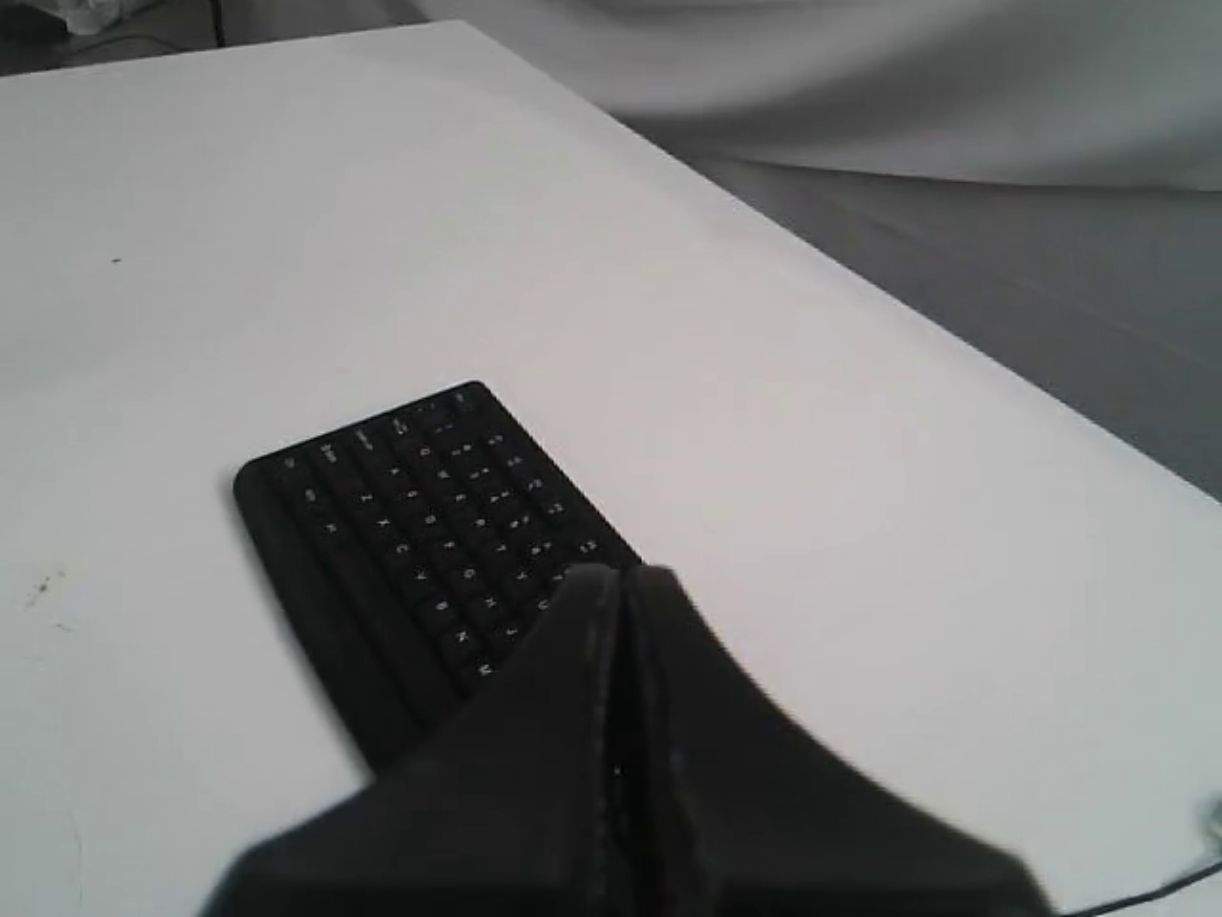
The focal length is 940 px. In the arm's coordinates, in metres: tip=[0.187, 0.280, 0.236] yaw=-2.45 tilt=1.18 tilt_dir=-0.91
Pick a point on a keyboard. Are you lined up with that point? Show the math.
Keyboard: pixel (411, 512)
Going straight down, the gripper lands: below the picture
Gap right in the picture ≈ -0.068 m
Gap up in the picture ≈ 0.234 m
Picture right, in the arm's axes = (cos(yaw), sin(yaw)) = (cos(-2.45), sin(-2.45)) = (-0.770, -0.638)
Picture up, in the arm's axes = (-sin(yaw), cos(yaw)) = (0.638, -0.770)
Move = gap right · picture right + gap up · picture up = -0.068 · (-0.770, -0.638) + 0.234 · (0.638, -0.770) = (0.202, -0.137) m
Goal = tip + move = (0.187, 0.280) + (0.202, -0.137) = (0.389, 0.143) m
Distance to move = √(0.202² + (-0.137)²) = 0.244 m
Lined up (within 0.02 m)? 0.244 ≥ 0.02, so no
